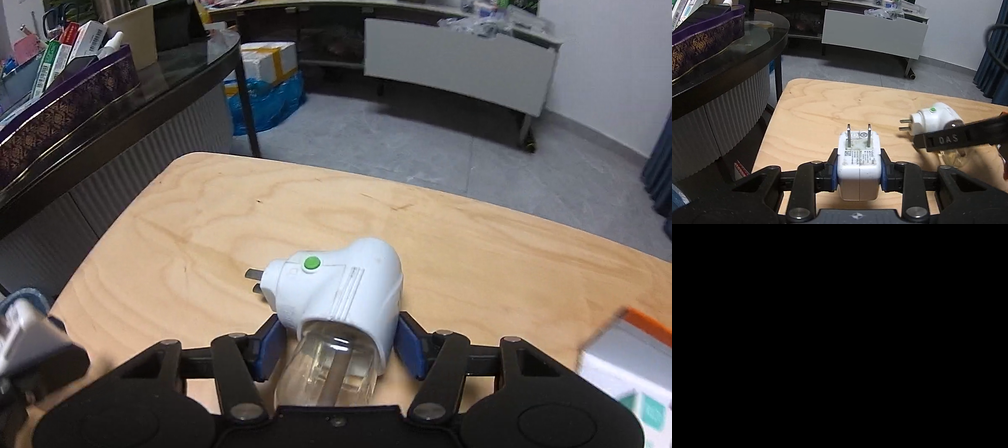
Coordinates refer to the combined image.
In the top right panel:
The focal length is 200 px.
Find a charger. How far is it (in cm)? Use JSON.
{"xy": [859, 167], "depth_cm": 11.9}
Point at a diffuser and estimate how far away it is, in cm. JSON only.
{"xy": [936, 122], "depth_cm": 23.6}
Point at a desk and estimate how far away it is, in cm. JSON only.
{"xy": [833, 107], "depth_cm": 29.8}
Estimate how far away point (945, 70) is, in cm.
165.3
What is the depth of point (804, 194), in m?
0.07
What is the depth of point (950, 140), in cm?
16.4
